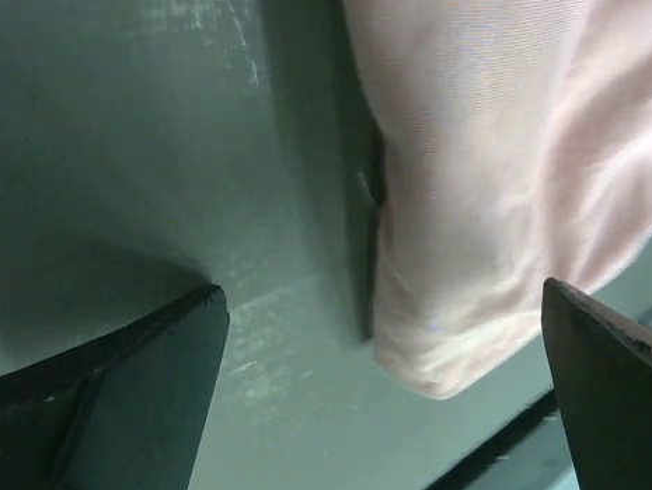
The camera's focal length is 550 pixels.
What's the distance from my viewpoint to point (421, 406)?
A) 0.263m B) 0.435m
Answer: A
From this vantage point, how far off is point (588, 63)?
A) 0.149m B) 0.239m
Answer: A
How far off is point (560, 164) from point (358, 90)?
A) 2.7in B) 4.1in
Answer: A
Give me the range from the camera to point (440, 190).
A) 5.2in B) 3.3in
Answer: A
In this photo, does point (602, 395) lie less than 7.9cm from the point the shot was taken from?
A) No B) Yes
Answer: A
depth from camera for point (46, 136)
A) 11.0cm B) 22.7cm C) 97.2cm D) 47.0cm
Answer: A
